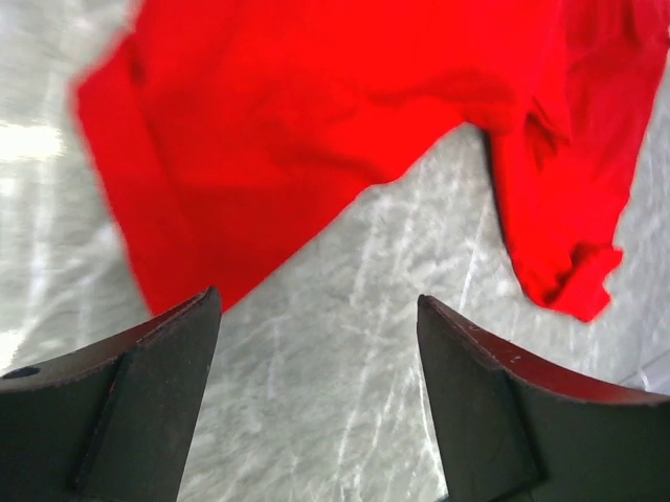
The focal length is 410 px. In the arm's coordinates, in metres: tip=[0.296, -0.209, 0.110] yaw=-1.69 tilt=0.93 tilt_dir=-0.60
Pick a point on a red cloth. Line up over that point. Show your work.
Red cloth: pixel (241, 119)
Spot straight below the gripper: (235, 271)
Gap right in the picture ≈ 0.001 m
Gap up in the picture ≈ 0.082 m
Picture right, in the arm's axes = (cos(yaw), sin(yaw)) = (cos(-1.69), sin(-1.69)) = (-0.119, -0.993)
Picture up, in the arm's axes = (-sin(yaw), cos(yaw)) = (0.993, -0.119)
Move = gap right · picture right + gap up · picture up = 0.001 · (-0.119, -0.993) + 0.082 · (0.993, -0.119) = (0.081, -0.011) m
Goal = tip + move = (0.296, -0.209) + (0.081, -0.011) = (0.377, -0.220) m
Distance to move = √(0.081² + (-0.011)²) = 0.082 m
Lined up before moving (within 0.02 m)? 0.082 ≥ 0.02, so no
